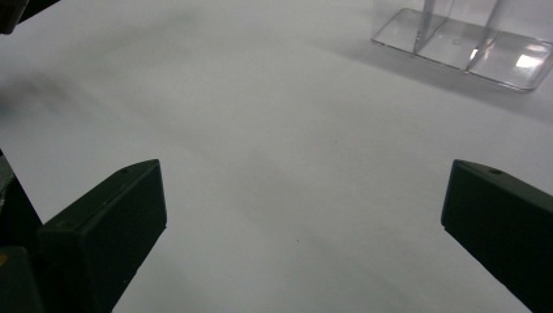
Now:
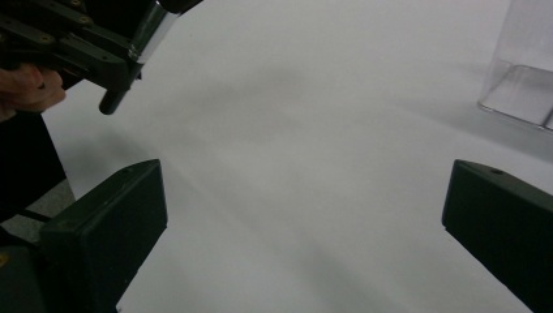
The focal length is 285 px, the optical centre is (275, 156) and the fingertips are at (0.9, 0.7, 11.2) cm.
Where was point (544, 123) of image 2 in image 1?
[414, 51]
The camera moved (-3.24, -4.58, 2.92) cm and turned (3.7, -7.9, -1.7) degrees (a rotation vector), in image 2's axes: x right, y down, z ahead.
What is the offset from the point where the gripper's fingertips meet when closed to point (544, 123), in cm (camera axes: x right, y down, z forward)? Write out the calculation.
In image 1: (414, 51)
Lens distortion: small
With the camera's turn undone = (414, 51) rotated by (-3.7, 7.9, 1.7) degrees = (466, 69)
Parallax in x = 466 − 544 = -78 px
Pixels from centre = 466 − 275 = 191 px
Depth = (focal length × move right − pixels from centre × move ahead) / parallax = (285 × (-3.24) − 191 × 2.92) / (-78) = (-923.4 − 557.72) / (-78) = -1481.12 / (-78) = 19.0 cm
Right of the camera ≈ 18.1 cm
Down from the camera ≈ -2.2 cm
From the fingertips = (right, down, depth) − fingertips = (18.1, -2.2, 19.0) − (0.9, 0.7, 11.2) = (17.2, -2.9, 7.8) cm
Would closing now pinch that exact spot? no
